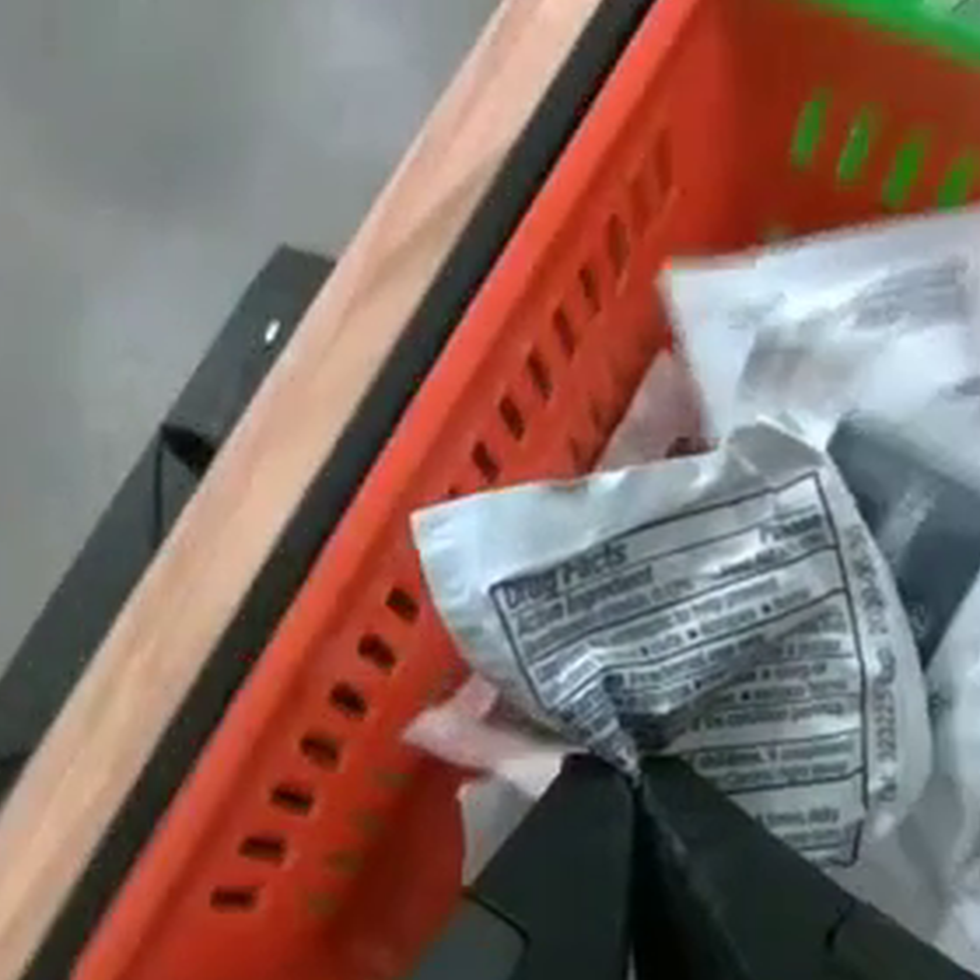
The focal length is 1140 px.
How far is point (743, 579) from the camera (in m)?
0.099
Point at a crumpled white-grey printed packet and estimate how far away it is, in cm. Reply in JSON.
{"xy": [708, 621], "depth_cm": 9.9}
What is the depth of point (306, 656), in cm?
12.3
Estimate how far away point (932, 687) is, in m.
0.114
